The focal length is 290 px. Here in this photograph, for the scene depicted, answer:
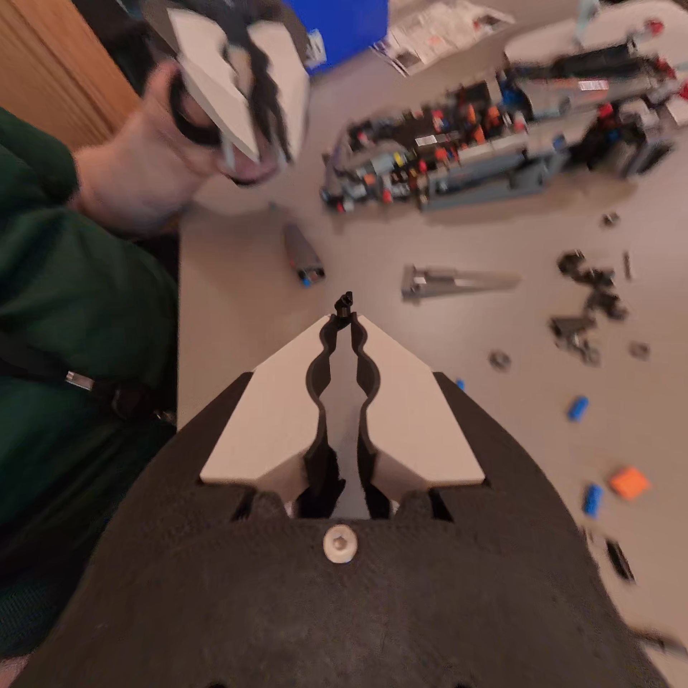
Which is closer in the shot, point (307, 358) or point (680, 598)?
point (307, 358)

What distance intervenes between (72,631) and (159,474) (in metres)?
0.03

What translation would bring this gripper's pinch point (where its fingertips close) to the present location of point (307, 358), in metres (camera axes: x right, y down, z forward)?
(-0.013, 0.020, -0.052)

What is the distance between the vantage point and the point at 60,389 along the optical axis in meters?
0.20

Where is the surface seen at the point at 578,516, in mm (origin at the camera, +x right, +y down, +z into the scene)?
(123, 90, 151)

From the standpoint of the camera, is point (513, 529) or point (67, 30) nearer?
point (513, 529)

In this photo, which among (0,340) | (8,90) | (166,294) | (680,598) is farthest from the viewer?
(8,90)

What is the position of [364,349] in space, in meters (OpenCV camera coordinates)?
(0.007, 0.002, 0.105)

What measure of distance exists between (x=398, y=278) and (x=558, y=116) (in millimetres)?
164

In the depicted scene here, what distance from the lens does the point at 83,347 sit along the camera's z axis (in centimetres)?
21.7

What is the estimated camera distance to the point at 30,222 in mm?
226

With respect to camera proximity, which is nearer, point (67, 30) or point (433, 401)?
point (433, 401)

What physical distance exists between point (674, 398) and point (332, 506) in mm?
207

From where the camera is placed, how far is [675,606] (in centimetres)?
12.9

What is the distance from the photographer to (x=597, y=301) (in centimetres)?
19.2

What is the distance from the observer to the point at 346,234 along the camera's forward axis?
283 mm

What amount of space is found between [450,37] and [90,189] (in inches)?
20.34

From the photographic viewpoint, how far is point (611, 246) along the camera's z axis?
0.21 metres

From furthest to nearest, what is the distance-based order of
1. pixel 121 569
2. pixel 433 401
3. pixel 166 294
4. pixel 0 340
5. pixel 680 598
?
pixel 166 294 > pixel 0 340 > pixel 680 598 > pixel 433 401 > pixel 121 569

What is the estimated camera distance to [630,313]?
189mm

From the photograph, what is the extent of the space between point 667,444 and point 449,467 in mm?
176

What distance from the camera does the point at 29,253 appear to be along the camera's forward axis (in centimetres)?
21.5

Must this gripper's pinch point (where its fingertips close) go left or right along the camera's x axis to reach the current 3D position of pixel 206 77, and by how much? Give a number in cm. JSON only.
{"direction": "left", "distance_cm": 7.2}

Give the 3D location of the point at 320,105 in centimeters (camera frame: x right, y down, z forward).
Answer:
(-3.3, -33.8, 40.8)

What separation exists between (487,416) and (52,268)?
310mm

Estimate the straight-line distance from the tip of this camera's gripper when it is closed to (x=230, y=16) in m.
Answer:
0.20

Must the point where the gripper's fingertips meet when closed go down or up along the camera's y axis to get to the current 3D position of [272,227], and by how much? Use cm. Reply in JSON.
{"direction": "up", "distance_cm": 11.2}
